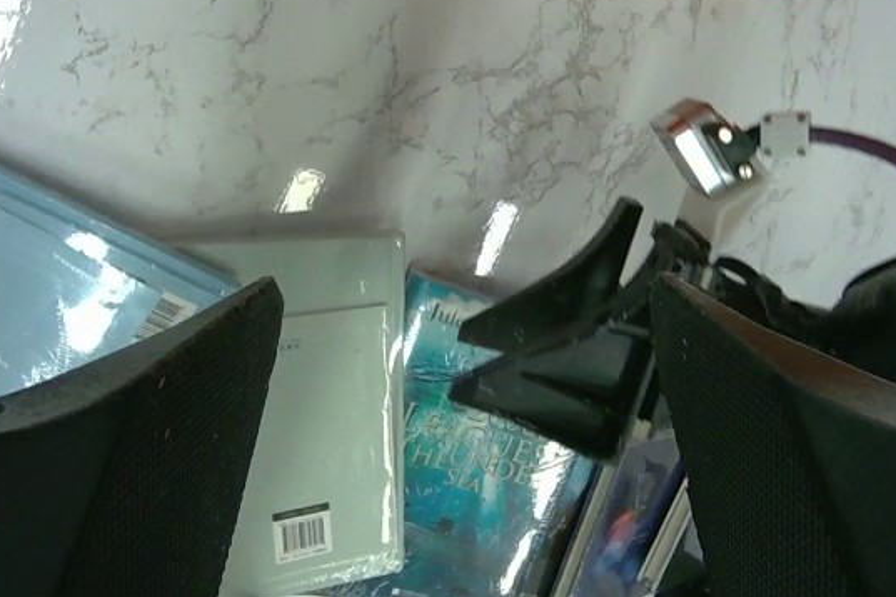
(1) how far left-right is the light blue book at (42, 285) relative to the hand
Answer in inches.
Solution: Left 7.8 in.
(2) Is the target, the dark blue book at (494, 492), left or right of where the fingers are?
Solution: Right.
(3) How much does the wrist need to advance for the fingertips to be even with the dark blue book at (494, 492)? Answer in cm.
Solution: 4.8 cm.
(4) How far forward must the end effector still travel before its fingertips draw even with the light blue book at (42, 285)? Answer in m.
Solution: 0.083 m.
